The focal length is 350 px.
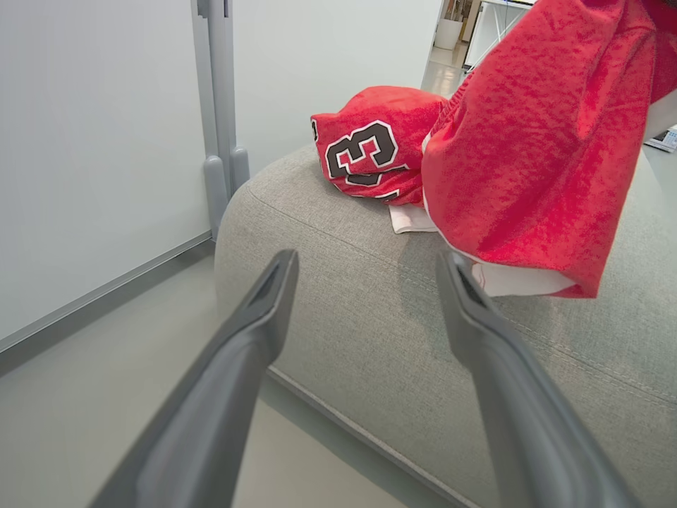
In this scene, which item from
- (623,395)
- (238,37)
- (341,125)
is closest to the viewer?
(623,395)

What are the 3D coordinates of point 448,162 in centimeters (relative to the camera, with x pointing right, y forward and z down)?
(7.0, 21.3, -5.8)

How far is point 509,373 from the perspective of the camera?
0.066 metres

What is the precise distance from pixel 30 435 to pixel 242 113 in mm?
604

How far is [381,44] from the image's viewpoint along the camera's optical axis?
0.976 m

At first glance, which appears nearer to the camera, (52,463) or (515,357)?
(515,357)

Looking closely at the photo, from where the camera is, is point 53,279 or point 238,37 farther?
point 238,37

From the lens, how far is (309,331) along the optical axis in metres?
0.370

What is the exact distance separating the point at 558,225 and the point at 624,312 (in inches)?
5.82

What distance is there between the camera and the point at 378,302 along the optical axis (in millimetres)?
319

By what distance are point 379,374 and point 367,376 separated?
16 mm

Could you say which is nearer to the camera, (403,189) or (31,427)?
(403,189)

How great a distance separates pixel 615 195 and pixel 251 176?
0.701 m

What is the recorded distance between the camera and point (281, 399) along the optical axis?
0.543 m

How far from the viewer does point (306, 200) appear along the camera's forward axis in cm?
37.3

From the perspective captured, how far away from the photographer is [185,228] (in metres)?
0.683

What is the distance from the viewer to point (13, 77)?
37.4 cm

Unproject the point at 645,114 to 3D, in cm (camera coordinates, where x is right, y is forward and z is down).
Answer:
(17.4, 17.7, -7.9)

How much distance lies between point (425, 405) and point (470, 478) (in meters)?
0.094

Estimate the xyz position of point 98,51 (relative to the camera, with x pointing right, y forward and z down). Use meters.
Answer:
(-0.307, 0.431, -0.259)

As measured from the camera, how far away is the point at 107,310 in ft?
2.083

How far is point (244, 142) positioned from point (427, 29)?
0.898m

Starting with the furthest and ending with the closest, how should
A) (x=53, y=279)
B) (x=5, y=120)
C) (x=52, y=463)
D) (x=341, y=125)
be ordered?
(x=53, y=279)
(x=52, y=463)
(x=5, y=120)
(x=341, y=125)
